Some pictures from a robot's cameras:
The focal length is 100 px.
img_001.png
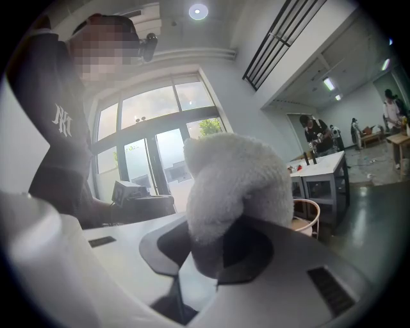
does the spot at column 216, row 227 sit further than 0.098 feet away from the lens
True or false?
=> true
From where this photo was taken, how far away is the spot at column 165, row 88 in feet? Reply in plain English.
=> Somewhere near 7.8 feet.
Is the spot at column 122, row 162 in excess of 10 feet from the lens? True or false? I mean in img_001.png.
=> false
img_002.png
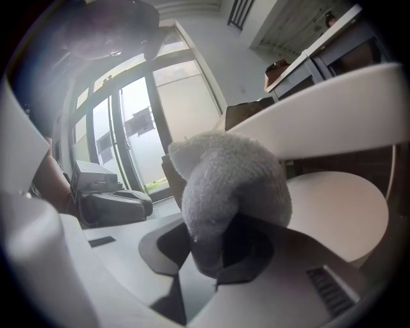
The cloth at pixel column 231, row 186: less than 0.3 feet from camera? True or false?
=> true
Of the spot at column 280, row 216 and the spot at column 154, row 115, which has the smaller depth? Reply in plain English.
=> It's the spot at column 280, row 216.
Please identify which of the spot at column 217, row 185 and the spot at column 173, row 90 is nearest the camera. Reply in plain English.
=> The spot at column 217, row 185 is the nearer one.
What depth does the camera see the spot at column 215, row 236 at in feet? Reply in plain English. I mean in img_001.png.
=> Around 0.2 feet.
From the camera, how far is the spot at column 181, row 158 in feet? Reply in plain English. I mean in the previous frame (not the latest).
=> Roughly 7.0 feet from the viewpoint.
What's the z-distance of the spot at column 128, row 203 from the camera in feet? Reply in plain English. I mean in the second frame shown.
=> I'd estimate 0.3 feet.
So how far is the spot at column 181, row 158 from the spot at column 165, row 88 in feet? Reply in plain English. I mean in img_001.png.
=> About 7.5 feet.
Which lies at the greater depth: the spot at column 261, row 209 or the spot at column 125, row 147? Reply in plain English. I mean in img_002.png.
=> The spot at column 125, row 147, it's more distant.
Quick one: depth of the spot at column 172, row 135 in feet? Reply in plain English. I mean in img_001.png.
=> About 7.2 feet from the camera.
